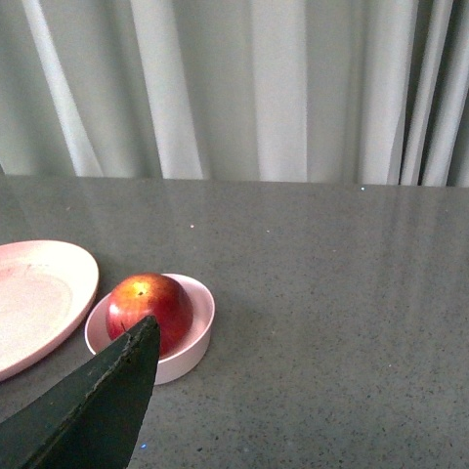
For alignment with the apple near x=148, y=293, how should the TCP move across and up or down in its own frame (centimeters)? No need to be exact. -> left 13 centimeters; down 14 centimeters
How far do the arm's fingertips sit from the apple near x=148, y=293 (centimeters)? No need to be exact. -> roughly 28 centimeters
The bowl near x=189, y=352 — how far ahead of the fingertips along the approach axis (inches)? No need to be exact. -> roughly 7 inches
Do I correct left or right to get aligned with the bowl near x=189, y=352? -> left
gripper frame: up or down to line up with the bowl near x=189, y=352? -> down
